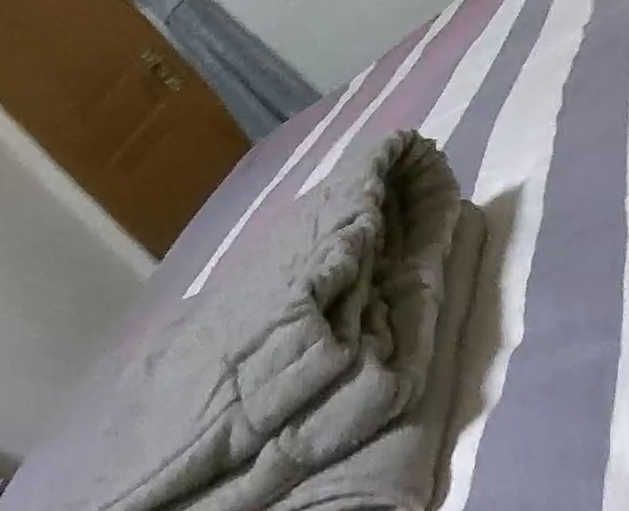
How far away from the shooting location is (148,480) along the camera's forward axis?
240 mm

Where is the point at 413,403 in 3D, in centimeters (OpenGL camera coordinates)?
(3.2, -4.9, -22.4)

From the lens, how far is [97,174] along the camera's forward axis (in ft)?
7.585

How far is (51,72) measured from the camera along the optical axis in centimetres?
212.4

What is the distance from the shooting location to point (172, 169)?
2222 millimetres

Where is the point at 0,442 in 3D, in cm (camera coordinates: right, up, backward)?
(-98.8, -52.1, -194.0)

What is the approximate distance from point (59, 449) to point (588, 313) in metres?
0.685

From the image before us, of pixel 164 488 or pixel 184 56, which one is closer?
pixel 164 488

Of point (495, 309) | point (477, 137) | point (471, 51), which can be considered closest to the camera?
point (495, 309)

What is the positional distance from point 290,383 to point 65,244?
2.279 meters

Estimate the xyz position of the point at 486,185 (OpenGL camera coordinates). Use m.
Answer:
(0.093, 0.039, -0.373)

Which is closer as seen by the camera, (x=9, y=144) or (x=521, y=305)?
(x=521, y=305)

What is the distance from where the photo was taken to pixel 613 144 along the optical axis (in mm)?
301

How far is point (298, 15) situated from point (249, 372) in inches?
70.67

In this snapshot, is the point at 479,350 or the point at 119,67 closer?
the point at 479,350

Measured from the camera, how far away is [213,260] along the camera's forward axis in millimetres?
828

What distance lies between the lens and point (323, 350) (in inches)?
8.56

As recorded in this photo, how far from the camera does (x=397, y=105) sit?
72.5cm

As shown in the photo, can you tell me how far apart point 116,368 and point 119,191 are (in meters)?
1.614

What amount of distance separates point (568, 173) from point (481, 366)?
4.68 inches

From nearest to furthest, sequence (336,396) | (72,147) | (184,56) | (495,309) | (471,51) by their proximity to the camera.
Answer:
(336,396) → (495,309) → (471,51) → (184,56) → (72,147)

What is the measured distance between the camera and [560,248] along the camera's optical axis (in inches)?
10.44

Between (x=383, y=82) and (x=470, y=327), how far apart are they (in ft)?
2.335
